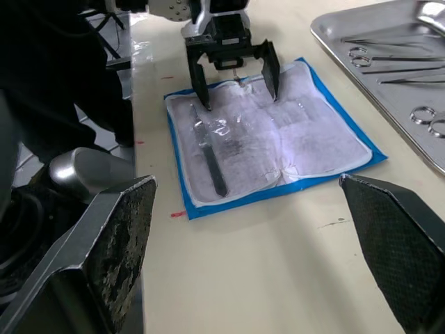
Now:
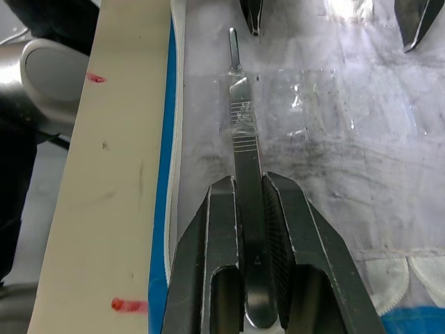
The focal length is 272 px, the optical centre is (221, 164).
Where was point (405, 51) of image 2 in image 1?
[268, 101]
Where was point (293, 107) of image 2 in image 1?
[225, 131]
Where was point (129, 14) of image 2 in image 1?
[148, 114]
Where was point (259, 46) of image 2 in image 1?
[206, 113]
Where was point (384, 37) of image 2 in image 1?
[259, 98]
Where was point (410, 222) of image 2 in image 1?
[279, 158]
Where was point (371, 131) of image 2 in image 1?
[258, 132]
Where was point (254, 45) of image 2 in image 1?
[205, 113]
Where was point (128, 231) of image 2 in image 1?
[170, 189]
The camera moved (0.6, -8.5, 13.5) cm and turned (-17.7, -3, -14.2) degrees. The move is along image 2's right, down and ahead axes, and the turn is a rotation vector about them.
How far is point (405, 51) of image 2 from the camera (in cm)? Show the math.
Match in image 1: (268, 101)
Lens distortion: small
With the camera's turn undone = (268, 101) rotated by (17.7, 3, 14.2) degrees = (317, 20)
Disparity in x = 317 - 405 = -88 px
Pixels from centre = 317 - 221 = 96 px
Depth = (focal length * move right - pixels from centre * move ahead) / disparity = (272 * 0.6 - 96 * 13.5) / (-88) = (163.2 - 1296) / (-88) = -1132.8 / (-88) = 12.9 cm
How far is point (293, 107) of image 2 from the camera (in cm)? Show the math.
Match in image 1: (225, 131)
Lens distortion: small
With the camera's turn undone = (225, 131) rotated by (17.7, 3, 14.2) degrees = (260, 44)
Disparity in y = 44 - 107 = -63 px
Pixels from centre = 44 - 164 = -120 px
Depth = (focal length * move down - pixels from centre * move ahead) / disparity = (272 * (-8.5) - (-120) * 13.5) / (-63) = (-2312 - (-1620)) / (-63) = -692 / (-63) = 11.0 cm
